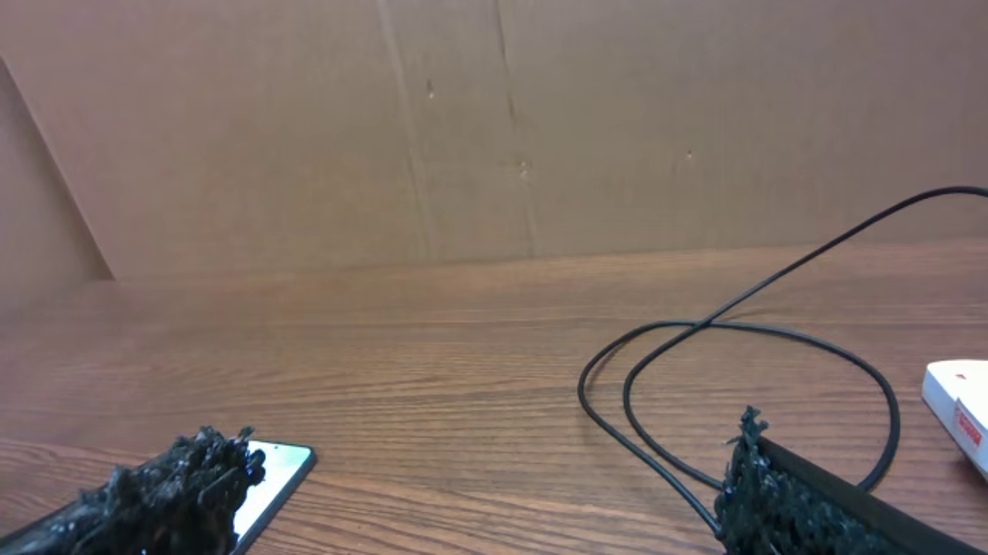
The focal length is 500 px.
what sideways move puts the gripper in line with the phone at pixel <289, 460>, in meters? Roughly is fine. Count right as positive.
-0.15

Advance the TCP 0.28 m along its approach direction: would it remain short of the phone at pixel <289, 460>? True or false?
False.

